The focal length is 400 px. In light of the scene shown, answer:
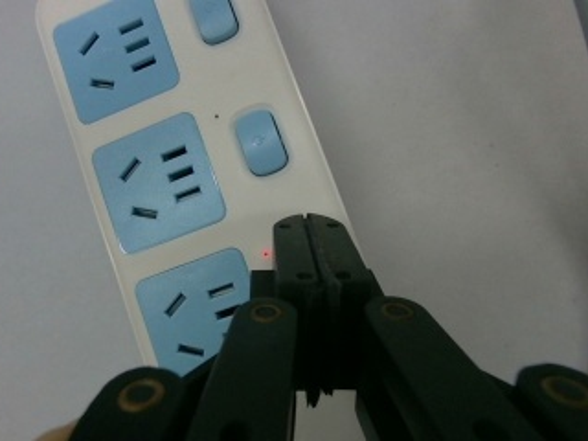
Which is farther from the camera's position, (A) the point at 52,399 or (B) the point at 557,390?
(A) the point at 52,399

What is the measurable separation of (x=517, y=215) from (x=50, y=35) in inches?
6.40

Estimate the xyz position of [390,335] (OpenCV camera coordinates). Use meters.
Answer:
(0.016, 0.019, 0.065)

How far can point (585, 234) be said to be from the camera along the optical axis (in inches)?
5.28

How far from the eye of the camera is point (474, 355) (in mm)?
134

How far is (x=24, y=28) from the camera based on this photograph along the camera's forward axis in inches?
6.07

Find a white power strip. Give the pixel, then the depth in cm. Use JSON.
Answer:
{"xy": [160, 166], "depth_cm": 11.6}

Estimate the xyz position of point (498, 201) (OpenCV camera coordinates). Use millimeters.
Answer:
(68, -6, 137)

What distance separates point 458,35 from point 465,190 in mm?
55

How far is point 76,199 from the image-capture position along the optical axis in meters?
0.15

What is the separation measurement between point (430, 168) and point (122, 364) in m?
0.13

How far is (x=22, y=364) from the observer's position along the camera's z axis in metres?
0.15

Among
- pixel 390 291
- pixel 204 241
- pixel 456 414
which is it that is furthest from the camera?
pixel 390 291

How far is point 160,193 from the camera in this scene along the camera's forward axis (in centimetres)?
11.6

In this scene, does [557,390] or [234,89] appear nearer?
[557,390]

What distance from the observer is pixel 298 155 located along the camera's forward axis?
114 millimetres

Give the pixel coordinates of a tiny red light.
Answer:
[267, 254]

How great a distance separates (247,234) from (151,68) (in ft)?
0.19

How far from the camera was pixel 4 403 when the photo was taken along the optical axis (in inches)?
5.74
